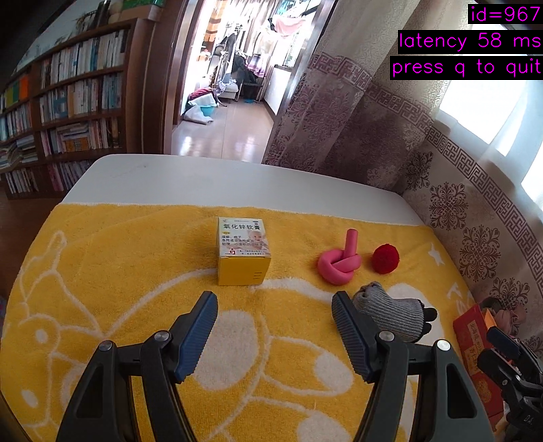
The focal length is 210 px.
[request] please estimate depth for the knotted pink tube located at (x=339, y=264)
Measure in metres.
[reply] 0.235 metres.
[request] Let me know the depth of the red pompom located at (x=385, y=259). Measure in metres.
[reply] 0.252 metres.
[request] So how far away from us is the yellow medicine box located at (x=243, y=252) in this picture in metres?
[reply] 0.172 metres.
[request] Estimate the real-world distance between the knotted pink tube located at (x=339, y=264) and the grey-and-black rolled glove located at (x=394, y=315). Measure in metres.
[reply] 0.088 metres.
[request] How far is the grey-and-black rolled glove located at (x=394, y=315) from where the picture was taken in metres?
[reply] 0.169 metres.
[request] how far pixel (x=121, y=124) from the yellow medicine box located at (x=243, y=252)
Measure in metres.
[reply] 1.142 metres.
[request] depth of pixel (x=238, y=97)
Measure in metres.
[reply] 3.204 metres.
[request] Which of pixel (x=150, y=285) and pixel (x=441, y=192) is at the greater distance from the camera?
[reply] Pixel (x=441, y=192).
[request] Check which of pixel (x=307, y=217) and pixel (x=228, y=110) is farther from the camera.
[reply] Pixel (x=228, y=110).
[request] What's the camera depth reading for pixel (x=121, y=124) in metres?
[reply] 0.748 metres.
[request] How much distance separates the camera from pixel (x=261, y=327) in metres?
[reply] 0.173 metres.
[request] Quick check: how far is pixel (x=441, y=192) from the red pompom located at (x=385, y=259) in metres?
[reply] 0.342 metres.
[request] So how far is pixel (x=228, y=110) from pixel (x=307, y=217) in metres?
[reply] 3.265 metres.
